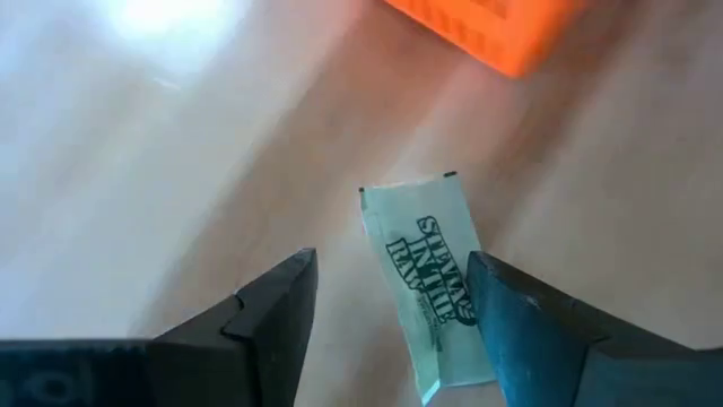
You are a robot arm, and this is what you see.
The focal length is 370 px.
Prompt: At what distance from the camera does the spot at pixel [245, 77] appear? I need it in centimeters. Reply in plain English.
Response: The distance between the lens and the spot at pixel [245, 77] is 13.7 centimeters.

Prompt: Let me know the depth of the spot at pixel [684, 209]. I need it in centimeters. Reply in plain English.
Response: The camera is separated from the spot at pixel [684, 209] by 10.2 centimeters.

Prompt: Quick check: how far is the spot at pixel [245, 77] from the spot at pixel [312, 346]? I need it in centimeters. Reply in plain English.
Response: The Euclidean distance from the spot at pixel [245, 77] to the spot at pixel [312, 346] measures 9.9 centimeters.

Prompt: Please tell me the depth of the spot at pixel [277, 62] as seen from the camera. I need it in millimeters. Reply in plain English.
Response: The range from the camera to the spot at pixel [277, 62] is 136 millimeters.

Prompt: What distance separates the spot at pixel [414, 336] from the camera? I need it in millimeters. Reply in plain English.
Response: In this image, the depth of the spot at pixel [414, 336] is roughly 106 millimeters.

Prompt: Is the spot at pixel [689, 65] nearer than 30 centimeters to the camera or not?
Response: yes

